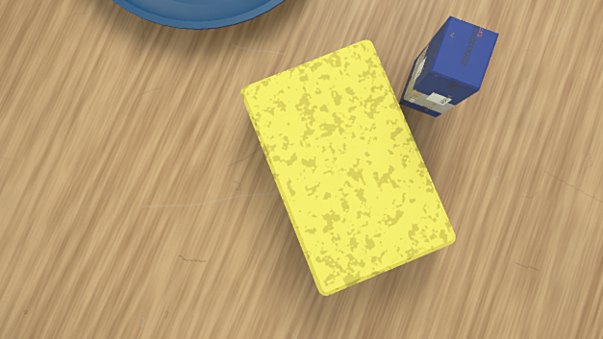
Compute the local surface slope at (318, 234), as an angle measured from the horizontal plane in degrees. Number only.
0
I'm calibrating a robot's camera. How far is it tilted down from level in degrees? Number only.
87
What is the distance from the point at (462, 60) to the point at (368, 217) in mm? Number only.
83
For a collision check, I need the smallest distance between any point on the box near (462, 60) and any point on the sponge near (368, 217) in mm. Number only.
8
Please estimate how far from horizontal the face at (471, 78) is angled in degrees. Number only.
0
